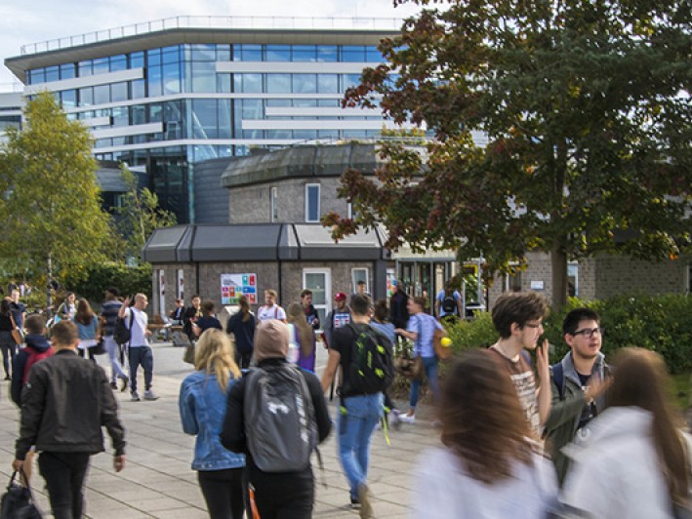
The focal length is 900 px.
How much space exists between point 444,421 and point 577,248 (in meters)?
13.3

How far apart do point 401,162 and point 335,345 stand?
967 centimetres

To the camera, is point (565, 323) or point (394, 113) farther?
point (394, 113)

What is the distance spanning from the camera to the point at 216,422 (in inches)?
226

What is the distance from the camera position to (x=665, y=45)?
1399cm

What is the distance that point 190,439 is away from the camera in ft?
38.1

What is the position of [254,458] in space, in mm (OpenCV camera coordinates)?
(-501, 1084, 4925)

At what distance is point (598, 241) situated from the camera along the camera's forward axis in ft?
52.2

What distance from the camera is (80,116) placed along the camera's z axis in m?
76.6

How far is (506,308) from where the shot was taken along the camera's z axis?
5100mm

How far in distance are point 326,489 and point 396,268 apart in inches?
967

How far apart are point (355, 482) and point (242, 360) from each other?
23.0ft

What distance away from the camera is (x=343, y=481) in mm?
8961

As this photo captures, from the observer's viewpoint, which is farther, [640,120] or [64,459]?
[640,120]

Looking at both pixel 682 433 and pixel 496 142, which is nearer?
pixel 682 433

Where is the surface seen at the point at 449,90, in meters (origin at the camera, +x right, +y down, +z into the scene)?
(1.76, -2.88, 15.34)

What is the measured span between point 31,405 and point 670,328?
453 inches

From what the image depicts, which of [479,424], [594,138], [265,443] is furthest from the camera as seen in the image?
[594,138]

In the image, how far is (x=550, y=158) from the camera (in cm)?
1460

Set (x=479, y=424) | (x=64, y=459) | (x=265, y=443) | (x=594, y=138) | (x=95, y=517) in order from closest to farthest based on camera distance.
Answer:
(x=479, y=424)
(x=265, y=443)
(x=64, y=459)
(x=95, y=517)
(x=594, y=138)

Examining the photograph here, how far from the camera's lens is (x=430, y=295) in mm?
34231

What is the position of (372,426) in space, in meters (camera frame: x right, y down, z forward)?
(0.23, 1.43, 7.71)

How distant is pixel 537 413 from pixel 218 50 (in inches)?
2706
